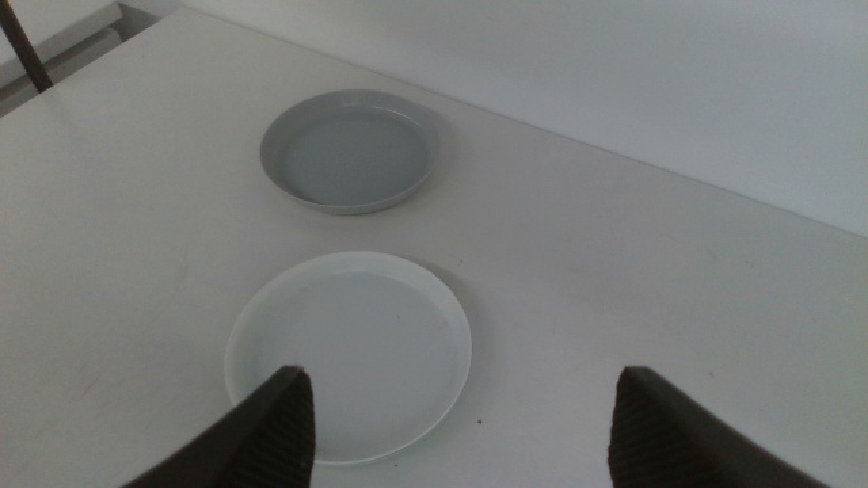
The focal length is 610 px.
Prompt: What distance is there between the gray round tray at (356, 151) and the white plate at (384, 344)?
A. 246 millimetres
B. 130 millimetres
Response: A.

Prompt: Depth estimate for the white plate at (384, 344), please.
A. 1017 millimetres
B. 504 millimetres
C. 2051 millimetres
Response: B.

